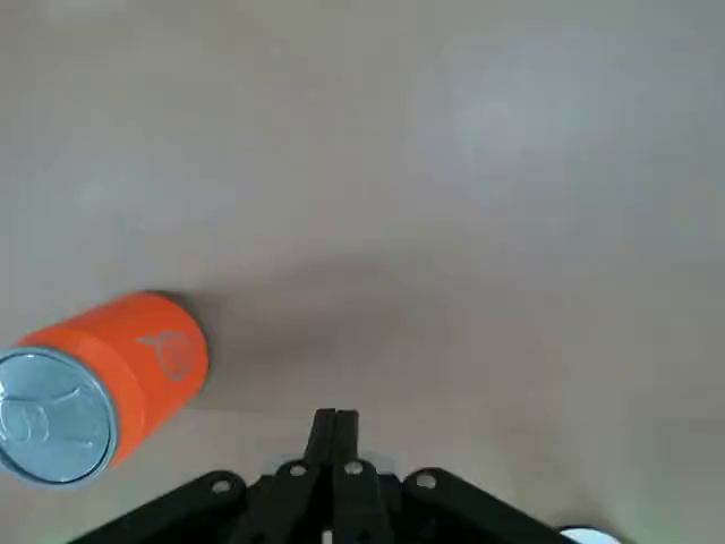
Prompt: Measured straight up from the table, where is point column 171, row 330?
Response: 2.8 in

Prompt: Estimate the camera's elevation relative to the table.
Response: 22.9 in

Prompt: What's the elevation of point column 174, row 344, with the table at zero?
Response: 3.2 in

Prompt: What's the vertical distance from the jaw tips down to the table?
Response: 17.4 in

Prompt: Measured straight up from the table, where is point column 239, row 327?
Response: 0.0 in

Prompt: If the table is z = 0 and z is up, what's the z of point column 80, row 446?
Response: 8.0 in

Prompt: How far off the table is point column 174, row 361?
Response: 3.7 in

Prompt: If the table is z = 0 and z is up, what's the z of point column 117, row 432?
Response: 7.9 in

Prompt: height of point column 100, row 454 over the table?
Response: 8.0 in

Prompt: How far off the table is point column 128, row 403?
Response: 7.2 in

